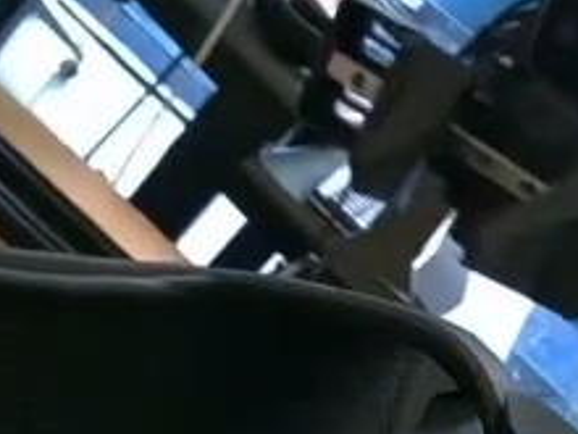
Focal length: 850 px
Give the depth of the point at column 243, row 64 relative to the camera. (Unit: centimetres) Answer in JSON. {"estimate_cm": 87.8}
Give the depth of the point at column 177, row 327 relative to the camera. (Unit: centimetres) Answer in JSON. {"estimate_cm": 11.5}
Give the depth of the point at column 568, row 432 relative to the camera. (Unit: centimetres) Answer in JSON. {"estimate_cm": 8.8}
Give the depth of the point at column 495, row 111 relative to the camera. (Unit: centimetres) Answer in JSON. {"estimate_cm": 32.7}
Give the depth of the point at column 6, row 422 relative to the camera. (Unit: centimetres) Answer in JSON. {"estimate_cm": 11.0}
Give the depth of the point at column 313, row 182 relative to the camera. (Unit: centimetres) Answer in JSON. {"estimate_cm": 93.4}
